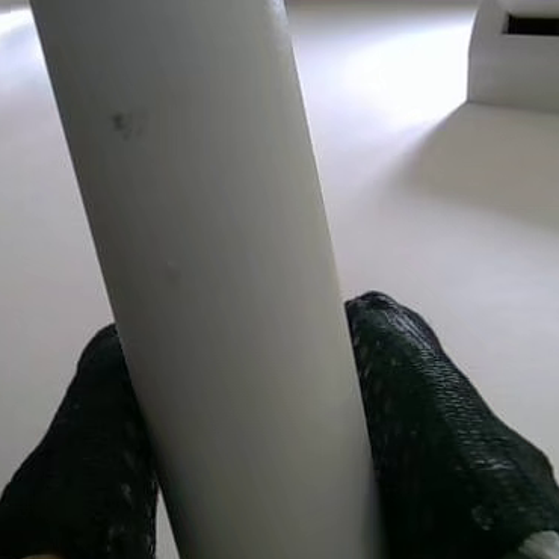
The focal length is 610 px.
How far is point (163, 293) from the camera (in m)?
0.06
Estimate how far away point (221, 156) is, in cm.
6.1
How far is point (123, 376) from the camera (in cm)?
7.4
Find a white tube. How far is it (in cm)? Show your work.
Pixel: (204, 263)
Edges: (122, 337), (341, 292)
Span in the image = sqrt((341 - 122)^2 + (337 - 292)^2) = 224 px
True span ≈ 2.5 cm
Distance from the camera = focal length * true span / span in the image = 610 * 2.5 / 224 = 6.8 cm
